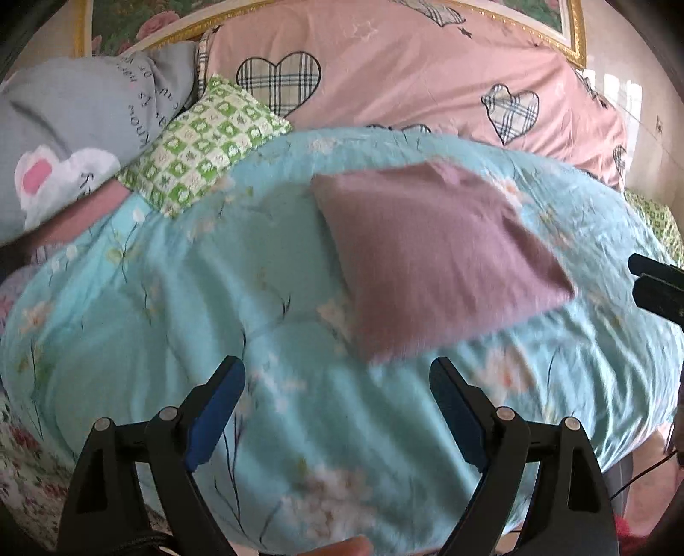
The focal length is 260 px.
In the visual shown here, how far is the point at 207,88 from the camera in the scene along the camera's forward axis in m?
0.49

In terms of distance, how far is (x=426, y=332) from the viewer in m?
0.20

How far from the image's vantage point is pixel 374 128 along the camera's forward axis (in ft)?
1.90

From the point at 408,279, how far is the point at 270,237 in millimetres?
203

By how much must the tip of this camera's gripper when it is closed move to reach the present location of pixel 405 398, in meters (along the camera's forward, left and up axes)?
(0.060, -0.054, -0.054)

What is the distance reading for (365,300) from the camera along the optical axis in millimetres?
228

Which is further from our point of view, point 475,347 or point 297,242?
point 297,242

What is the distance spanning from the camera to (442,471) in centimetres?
14.6

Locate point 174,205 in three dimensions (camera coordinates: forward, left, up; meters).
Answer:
(0.429, 0.321, 0.158)

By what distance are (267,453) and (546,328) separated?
0.994 ft

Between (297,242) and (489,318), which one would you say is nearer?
(489,318)

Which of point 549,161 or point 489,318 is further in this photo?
point 549,161

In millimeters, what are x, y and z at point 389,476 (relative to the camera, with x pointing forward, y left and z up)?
(150, -36, -135)

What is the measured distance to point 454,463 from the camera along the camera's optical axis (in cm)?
14.8

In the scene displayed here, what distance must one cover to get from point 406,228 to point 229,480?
278 millimetres

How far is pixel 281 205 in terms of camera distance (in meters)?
0.40

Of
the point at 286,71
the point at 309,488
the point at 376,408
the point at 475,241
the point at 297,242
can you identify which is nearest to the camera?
the point at 309,488

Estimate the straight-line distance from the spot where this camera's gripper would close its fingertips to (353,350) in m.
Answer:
0.10

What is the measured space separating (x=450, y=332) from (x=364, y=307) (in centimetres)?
7.6

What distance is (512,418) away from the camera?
62mm

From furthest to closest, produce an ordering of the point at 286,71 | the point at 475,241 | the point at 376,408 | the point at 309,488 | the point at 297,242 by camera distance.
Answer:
1. the point at 286,71
2. the point at 297,242
3. the point at 475,241
4. the point at 376,408
5. the point at 309,488

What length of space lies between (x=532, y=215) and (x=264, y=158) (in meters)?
0.56

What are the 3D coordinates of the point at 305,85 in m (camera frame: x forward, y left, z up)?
(0.514, 0.079, 0.497)

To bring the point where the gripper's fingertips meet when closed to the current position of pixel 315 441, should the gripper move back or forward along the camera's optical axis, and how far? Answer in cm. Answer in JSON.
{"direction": "forward", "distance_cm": 3.9}

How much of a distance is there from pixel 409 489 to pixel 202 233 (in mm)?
411

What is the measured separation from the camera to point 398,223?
0.26 meters

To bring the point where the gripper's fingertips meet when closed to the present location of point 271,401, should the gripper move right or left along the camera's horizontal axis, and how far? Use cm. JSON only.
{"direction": "left", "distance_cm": 5.2}
